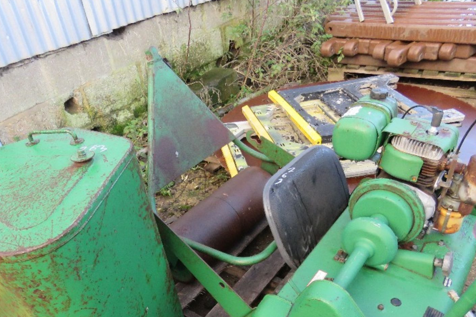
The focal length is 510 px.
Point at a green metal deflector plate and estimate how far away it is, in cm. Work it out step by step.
Position in the image: (178, 125)
Opposite edges: (153, 47), (185, 171)
Size in the image = sqrt((185 - 153)^2 + (171 - 47)^2) = 128 px
True size: about 38.6 cm
Distance = focal length * true size / size in the image = 510 * 38.6 / 128 = 153.8 cm
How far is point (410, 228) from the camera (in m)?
1.258
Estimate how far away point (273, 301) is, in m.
1.224
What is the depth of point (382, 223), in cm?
124.0
